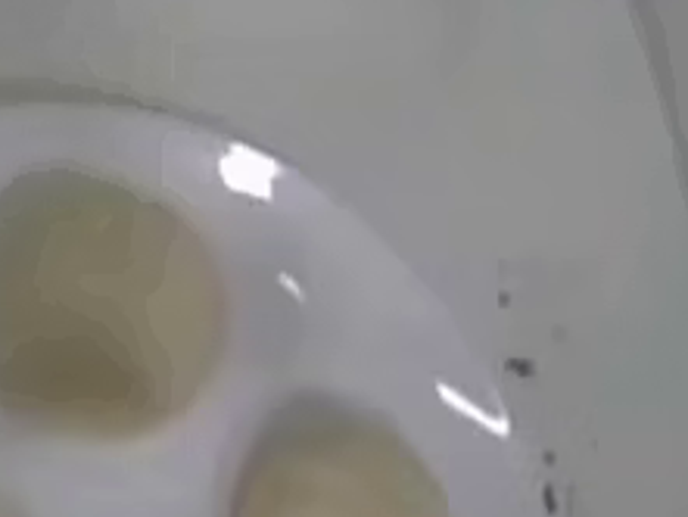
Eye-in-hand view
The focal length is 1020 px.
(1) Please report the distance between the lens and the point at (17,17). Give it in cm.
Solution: 33.6
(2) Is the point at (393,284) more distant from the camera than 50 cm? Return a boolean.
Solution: false
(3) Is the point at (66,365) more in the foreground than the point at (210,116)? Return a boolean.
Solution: true
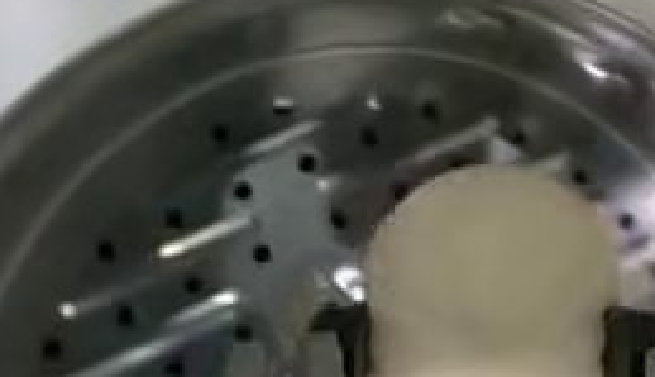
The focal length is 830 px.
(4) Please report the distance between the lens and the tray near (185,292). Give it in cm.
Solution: 29.5
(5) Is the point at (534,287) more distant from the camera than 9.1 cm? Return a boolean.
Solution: true
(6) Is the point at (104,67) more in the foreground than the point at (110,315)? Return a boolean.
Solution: true
